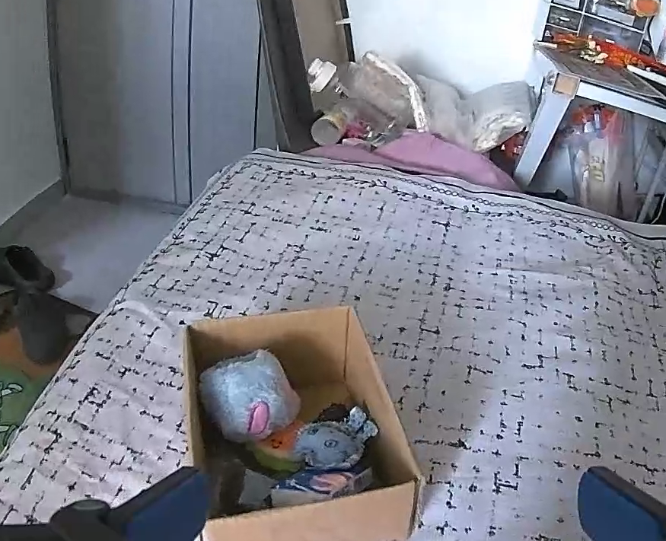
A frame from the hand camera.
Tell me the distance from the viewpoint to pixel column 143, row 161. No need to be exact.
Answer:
About 67 inches from the camera.
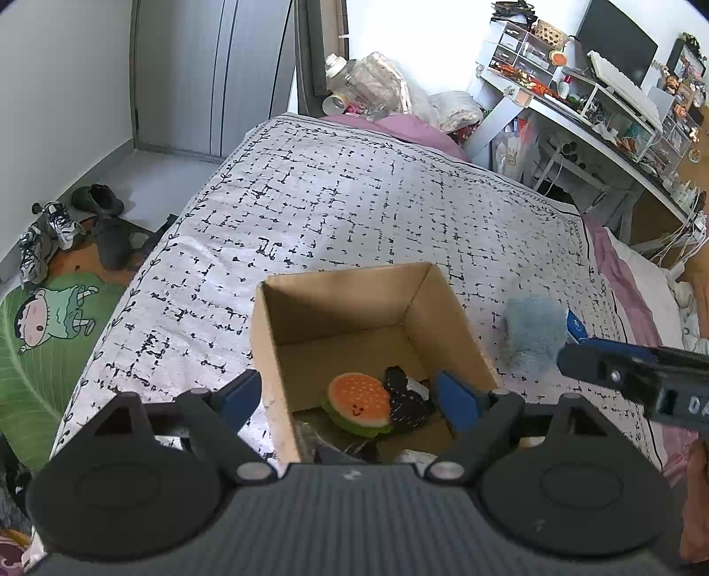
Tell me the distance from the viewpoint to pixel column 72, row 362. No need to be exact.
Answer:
About 24 inches from the camera.
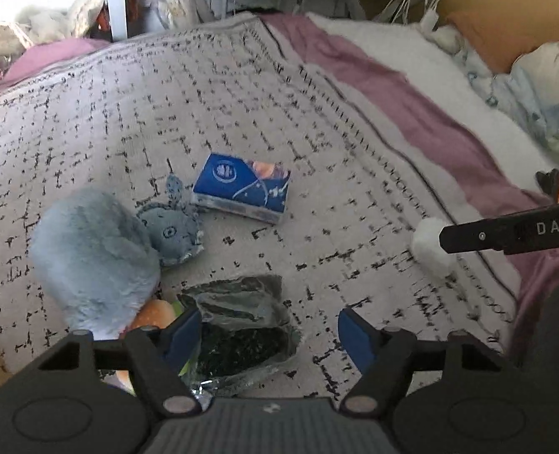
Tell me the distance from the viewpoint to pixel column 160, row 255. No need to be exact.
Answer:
About 8 inches from the camera.
